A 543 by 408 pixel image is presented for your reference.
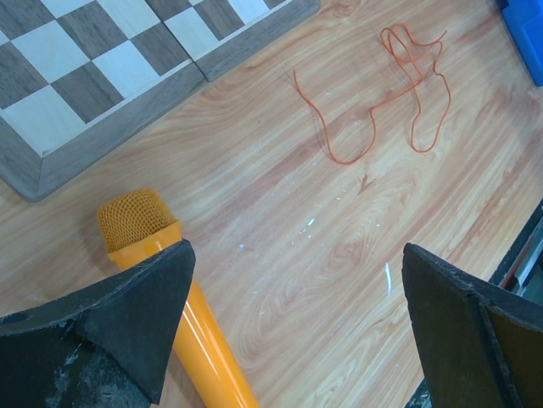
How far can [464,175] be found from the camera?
0.433 metres

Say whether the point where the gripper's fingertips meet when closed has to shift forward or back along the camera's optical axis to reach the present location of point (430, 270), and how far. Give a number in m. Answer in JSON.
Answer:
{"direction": "back", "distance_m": 0.034}

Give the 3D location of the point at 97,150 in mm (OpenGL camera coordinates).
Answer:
(-112, 34, -245)

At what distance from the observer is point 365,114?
14.78 inches

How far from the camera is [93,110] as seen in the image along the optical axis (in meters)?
0.246

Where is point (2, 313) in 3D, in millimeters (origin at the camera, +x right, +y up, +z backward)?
(-165, -67, -236)

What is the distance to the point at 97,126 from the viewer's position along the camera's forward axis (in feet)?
0.807

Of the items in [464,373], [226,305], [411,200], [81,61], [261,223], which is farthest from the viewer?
[411,200]

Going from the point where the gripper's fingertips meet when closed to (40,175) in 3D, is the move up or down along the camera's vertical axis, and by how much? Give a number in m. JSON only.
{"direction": "up", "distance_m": 0.036}

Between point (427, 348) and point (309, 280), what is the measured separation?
0.213 meters

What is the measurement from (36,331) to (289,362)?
277 millimetres

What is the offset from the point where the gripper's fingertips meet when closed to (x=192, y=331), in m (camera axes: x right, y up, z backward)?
(-0.063, -0.066, -0.099)

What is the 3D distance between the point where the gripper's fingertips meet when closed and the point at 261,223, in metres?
0.166

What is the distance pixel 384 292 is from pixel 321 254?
0.279ft

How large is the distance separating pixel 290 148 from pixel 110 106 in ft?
0.492

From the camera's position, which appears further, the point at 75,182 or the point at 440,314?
the point at 75,182

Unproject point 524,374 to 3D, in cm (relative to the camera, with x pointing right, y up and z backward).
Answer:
(4.9, -3.3, -6.6)

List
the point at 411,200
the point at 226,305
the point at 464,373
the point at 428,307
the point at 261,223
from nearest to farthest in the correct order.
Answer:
the point at 464,373
the point at 428,307
the point at 226,305
the point at 261,223
the point at 411,200

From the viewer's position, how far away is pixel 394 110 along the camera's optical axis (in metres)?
0.394

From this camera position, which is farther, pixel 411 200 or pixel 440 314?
pixel 411 200

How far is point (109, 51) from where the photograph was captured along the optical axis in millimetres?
254

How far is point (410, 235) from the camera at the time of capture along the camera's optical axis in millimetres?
384

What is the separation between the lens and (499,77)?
0.486m

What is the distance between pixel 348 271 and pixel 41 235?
24.8 cm

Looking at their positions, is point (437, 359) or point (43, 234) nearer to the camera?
point (437, 359)

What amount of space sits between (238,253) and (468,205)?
29.9 cm

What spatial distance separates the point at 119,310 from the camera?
0.297ft
